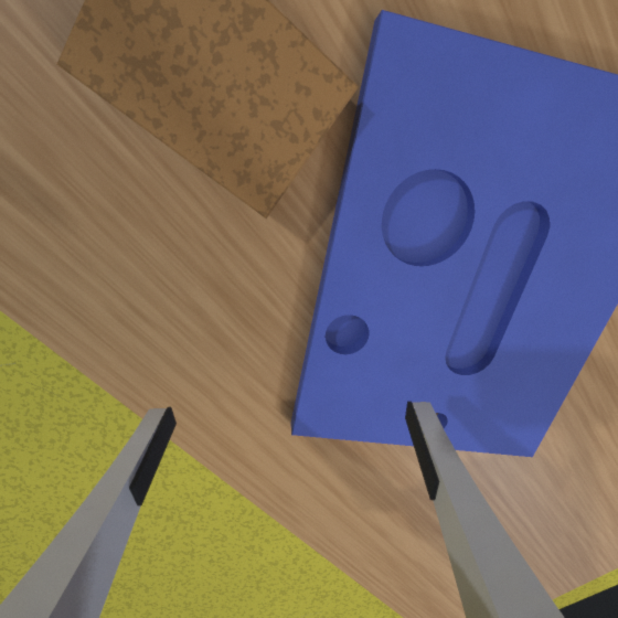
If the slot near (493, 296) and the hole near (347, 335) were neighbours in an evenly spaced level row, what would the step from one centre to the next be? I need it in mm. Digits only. 69
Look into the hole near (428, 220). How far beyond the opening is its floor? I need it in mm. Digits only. 6
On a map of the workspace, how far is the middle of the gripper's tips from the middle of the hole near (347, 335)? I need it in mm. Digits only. 28
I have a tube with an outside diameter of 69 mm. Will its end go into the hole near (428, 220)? no
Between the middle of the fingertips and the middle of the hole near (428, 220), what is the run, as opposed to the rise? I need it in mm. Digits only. 83
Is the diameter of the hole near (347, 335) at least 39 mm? no
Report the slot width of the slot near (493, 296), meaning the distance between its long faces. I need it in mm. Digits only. 26
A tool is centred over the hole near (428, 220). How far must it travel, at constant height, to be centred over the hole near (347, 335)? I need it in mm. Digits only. 61
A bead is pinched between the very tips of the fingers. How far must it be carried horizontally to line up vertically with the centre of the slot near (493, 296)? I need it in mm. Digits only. 98
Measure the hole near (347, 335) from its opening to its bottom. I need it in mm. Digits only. 8
